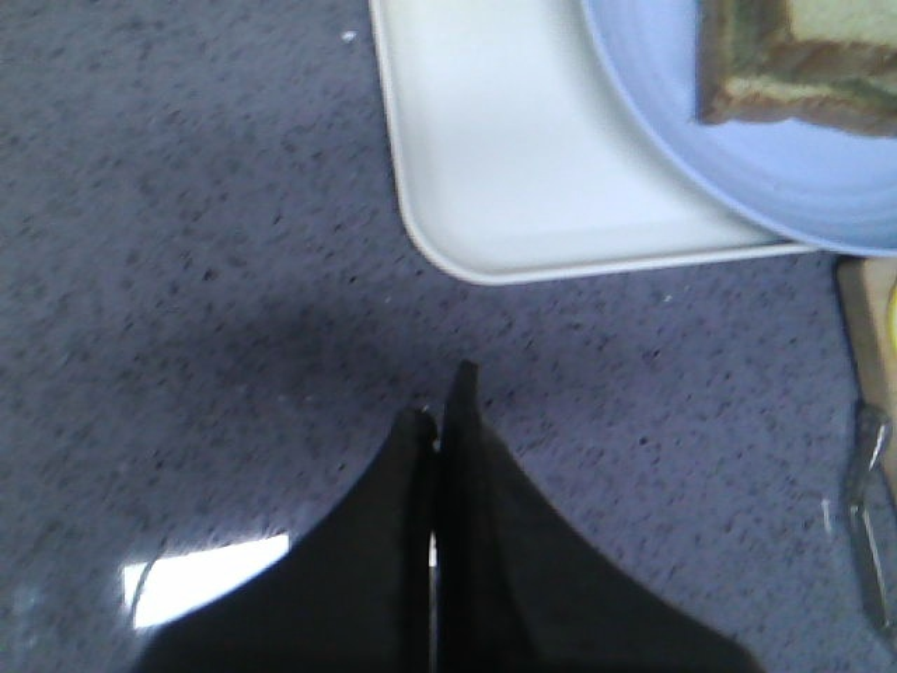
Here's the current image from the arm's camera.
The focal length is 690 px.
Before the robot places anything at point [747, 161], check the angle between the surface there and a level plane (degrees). 6
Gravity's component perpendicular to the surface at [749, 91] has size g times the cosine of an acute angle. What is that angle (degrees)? 7
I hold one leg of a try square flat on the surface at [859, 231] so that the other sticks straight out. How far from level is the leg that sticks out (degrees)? 49
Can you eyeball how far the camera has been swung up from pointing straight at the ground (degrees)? 9
